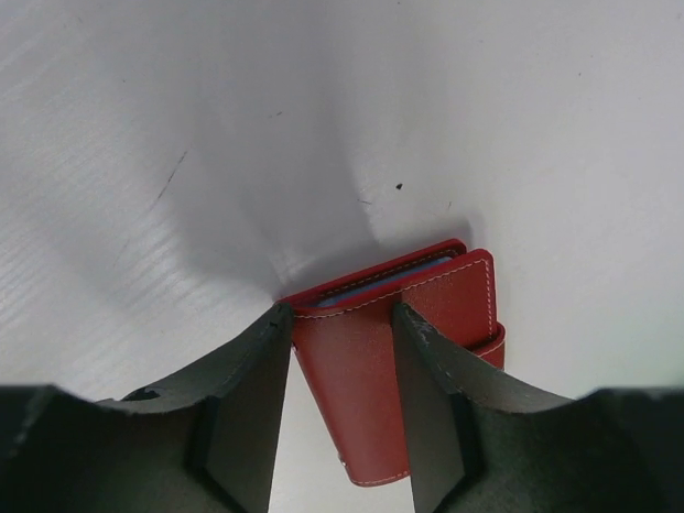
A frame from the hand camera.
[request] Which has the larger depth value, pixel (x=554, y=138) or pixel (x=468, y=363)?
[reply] pixel (x=554, y=138)
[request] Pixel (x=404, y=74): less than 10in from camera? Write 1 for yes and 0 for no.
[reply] 1
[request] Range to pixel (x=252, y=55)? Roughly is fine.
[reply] approximately 4in
